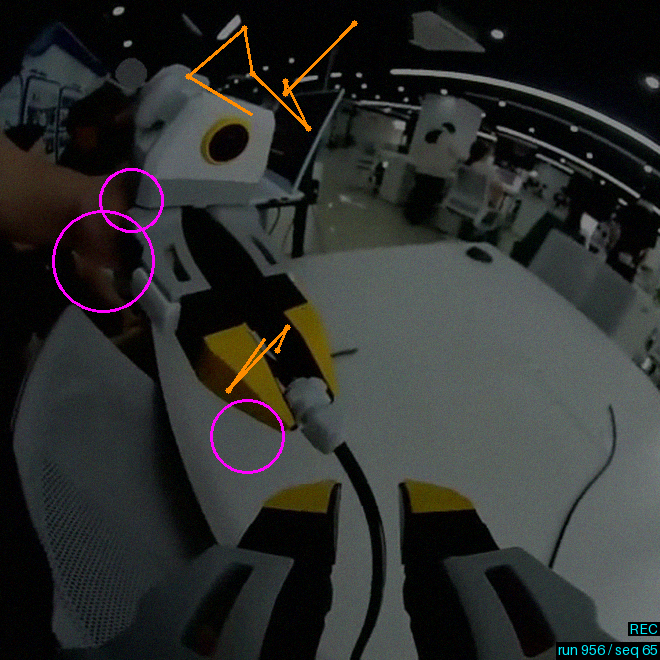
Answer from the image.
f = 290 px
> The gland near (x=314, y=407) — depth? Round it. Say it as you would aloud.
four inches
